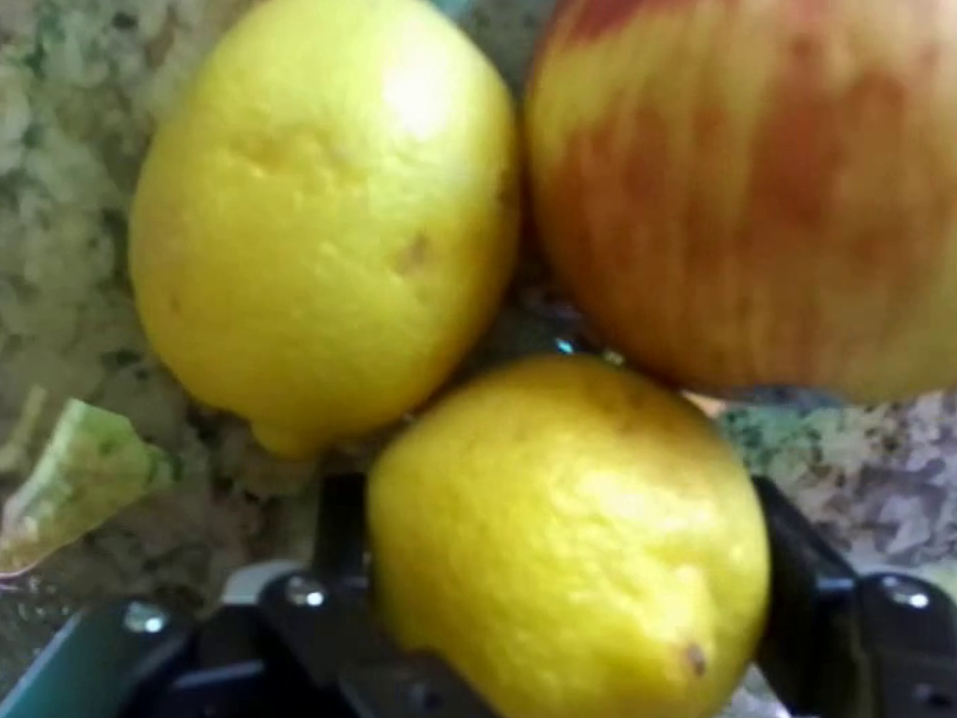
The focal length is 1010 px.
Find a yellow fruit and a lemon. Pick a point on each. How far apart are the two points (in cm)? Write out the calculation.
Yellow fruit: at (569, 534), depth ≈ 13.1 cm
Lemon: at (324, 198), depth ≈ 13.0 cm
Gap in the image plane ≈ 5.4 cm
Depth gap = 13.1 - 13.0 = 0.1 cm
Distance = √(gap in the image plane² + depth gap²) = √(5.4² + 0.1²) = 5.4 cm
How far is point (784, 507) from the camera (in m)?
0.148
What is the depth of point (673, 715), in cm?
13.0
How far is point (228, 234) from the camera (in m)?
0.133
